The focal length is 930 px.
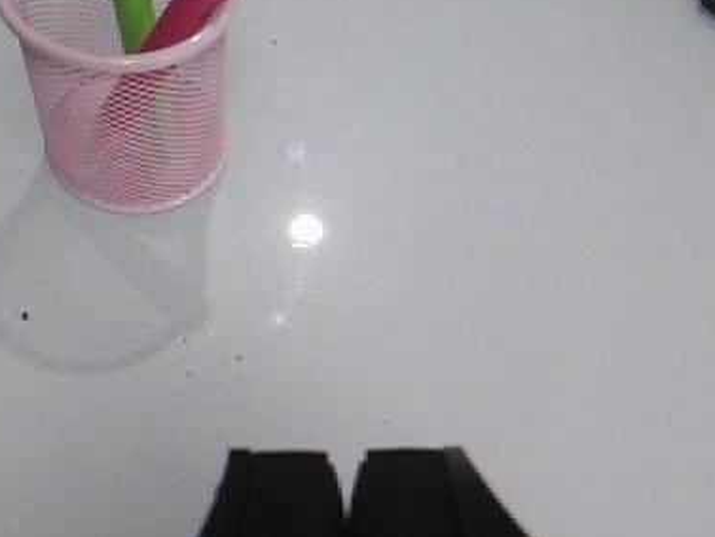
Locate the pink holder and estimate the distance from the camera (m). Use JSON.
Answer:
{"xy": [114, 61], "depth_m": 0.326}

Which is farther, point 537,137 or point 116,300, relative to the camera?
point 537,137

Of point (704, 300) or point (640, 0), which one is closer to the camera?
point (704, 300)

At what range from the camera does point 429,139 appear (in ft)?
1.484

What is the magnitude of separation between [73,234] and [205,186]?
61mm

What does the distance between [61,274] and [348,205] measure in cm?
12.9

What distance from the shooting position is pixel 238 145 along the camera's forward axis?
1.430 ft

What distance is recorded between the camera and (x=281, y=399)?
1.234 ft

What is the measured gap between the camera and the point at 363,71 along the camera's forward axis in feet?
1.537

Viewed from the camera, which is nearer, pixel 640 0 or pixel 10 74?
pixel 10 74

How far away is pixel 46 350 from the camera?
37.4 cm

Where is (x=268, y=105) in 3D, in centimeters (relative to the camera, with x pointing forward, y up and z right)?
(45.0, 7.9, -4.3)

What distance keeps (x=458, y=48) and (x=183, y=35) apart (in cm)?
18.4

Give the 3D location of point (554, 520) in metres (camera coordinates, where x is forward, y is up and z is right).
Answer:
(0.365, -0.098, 0.076)

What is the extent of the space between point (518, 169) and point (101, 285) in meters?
0.202

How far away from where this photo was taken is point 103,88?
0.339 meters

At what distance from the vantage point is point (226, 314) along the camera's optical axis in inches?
15.42

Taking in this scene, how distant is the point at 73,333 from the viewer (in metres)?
0.379
